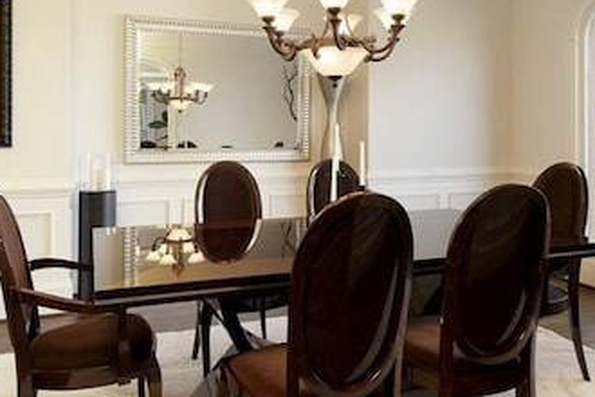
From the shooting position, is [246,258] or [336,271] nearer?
[336,271]

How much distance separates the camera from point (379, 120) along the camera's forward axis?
4886 millimetres

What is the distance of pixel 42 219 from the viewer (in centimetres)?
395

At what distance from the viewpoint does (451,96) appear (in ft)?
16.9

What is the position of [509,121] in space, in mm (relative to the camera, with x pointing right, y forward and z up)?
(1958, 5427, 718)

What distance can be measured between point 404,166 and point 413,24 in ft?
4.02

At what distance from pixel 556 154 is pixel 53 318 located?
4085 millimetres

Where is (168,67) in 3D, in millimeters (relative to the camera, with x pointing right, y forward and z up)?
(-1008, 4525, 1026)

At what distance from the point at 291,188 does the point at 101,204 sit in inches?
62.6

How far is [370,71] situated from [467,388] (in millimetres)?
3298

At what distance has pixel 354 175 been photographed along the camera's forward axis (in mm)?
3594

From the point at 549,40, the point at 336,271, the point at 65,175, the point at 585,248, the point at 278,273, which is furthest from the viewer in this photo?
the point at 549,40

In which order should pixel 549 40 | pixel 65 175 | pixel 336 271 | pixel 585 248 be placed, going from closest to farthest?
pixel 336 271 < pixel 585 248 < pixel 65 175 < pixel 549 40

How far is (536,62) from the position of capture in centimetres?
510

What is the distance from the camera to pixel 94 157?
4.25 m

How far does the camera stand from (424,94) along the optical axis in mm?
5048

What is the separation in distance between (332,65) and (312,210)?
1.00m

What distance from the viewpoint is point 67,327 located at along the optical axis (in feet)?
7.60

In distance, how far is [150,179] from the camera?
179 inches

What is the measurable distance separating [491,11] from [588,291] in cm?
252

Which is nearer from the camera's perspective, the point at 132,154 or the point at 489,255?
the point at 489,255

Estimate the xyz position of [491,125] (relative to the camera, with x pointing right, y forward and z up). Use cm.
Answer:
(177, 536, 68)

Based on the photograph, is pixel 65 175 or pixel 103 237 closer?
pixel 103 237
